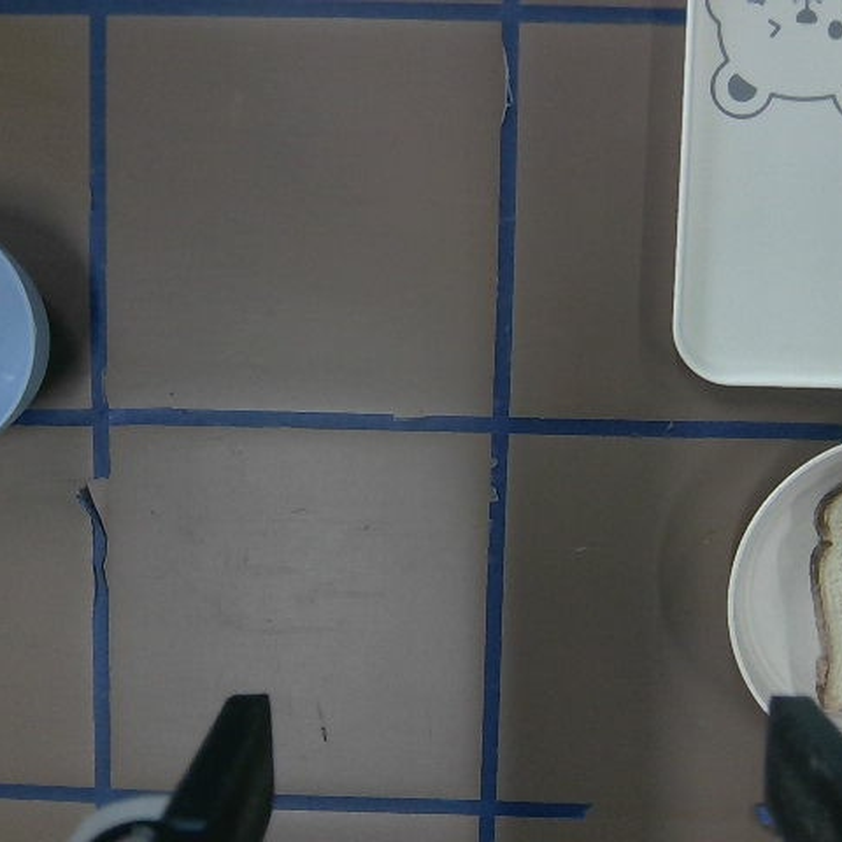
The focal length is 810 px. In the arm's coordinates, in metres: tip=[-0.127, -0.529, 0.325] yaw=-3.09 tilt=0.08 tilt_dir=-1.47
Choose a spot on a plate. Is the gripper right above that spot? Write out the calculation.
Plate: pixel (774, 639)
Going straight down, the gripper lands at: (478, 503)
Error right in the image ≈ 0.175 m
Error up in the image ≈ -0.083 m
Image right, in the arm's axes = (cos(yaw), sin(yaw)) = (cos(-3.09), sin(-3.09)) = (-0.999, -0.052)
Image up, in the arm's axes = (-sin(yaw), cos(yaw)) = (0.052, -0.999)
Move = error right × image right + error up × image up = 0.175 × (-0.999, -0.052) + (-0.083) × (0.052, -0.999) = (-0.179, 0.074) m
Goal = tip + move = (-0.127, -0.529) + (-0.179, 0.074) = (-0.306, -0.455) m
Length of the move = √((-0.179)² + 0.074²) = 0.194 m
Lined up (within 0.02 m)? 0.194 ≥ 0.02, so no
